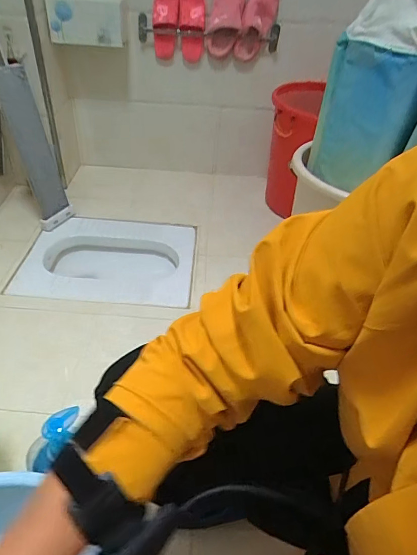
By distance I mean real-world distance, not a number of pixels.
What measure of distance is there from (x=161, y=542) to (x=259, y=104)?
1.47m

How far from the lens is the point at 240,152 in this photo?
1.60m

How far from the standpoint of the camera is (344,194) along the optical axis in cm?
89.7

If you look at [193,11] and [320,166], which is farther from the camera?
[193,11]

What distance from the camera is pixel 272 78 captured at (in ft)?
4.54

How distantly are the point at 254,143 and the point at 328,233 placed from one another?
4.727 feet

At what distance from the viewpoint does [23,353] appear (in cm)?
95.6

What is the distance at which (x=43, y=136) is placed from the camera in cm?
121.9

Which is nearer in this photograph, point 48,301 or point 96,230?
point 48,301

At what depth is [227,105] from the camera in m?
1.40

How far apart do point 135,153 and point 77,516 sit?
1447mm

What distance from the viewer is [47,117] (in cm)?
122.6

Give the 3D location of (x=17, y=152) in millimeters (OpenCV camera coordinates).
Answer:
(-627, -411, 1232)

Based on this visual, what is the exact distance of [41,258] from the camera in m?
1.19

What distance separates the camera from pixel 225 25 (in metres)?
1.16

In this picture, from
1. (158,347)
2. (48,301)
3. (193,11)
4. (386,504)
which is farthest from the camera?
(193,11)

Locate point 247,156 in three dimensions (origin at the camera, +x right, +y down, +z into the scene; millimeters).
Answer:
(164, -514, 1626)

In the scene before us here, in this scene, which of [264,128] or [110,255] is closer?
[110,255]

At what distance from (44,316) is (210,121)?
0.93 meters

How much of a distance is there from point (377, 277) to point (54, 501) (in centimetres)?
24.6

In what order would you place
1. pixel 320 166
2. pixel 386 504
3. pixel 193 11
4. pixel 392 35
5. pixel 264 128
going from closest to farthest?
pixel 386 504 → pixel 392 35 → pixel 320 166 → pixel 193 11 → pixel 264 128

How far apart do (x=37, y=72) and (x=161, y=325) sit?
2.943 ft

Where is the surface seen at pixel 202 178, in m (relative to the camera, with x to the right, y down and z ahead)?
(-0.026, -0.406, 1.565)
